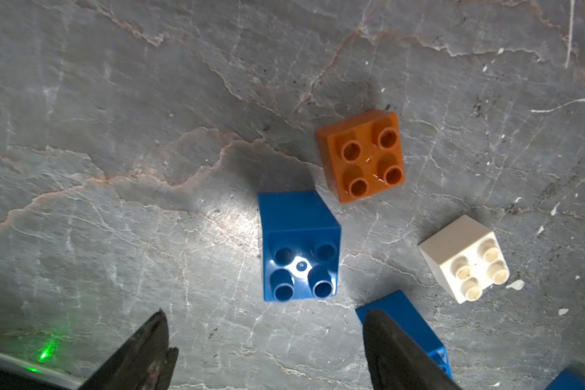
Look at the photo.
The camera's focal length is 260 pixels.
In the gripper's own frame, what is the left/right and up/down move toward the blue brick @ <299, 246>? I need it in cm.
1.2 right; 2.2 up
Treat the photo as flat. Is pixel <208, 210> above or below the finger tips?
above
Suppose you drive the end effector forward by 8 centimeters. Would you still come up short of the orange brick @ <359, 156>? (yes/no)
no
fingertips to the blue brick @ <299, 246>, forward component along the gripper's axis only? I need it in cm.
1.9
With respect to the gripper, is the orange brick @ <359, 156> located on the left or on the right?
right
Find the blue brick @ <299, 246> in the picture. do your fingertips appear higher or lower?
lower
